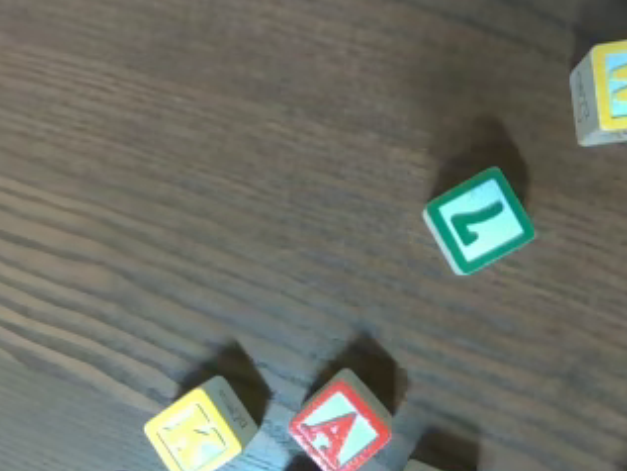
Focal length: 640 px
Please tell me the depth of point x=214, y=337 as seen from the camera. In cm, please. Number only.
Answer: 27.5
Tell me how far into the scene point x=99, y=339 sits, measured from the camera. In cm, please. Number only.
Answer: 28.2
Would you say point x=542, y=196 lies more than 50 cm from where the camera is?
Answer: no
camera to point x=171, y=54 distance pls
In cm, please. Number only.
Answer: 28.5
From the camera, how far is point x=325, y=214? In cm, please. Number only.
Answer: 27.2
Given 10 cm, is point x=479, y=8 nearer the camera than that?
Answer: no
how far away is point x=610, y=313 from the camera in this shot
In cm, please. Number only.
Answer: 25.6
